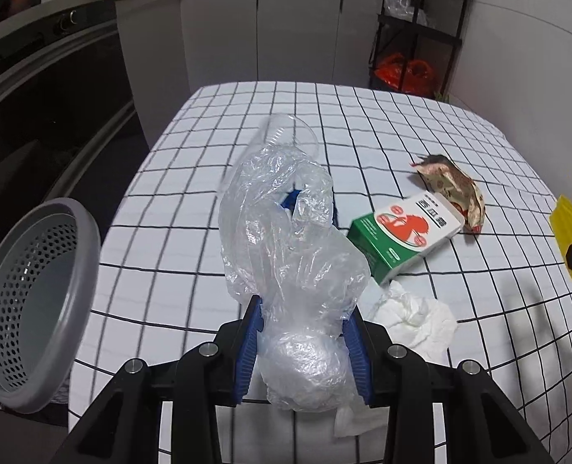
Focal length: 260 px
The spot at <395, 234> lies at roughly 18 centimetres from the camera.
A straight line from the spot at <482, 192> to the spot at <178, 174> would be 39 centimetres long.
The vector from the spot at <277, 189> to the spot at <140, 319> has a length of 15 centimetres.
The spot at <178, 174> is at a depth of 28 centimetres.
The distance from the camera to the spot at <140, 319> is 17 centimetres.
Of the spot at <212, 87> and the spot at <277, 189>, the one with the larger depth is the spot at <212, 87>.
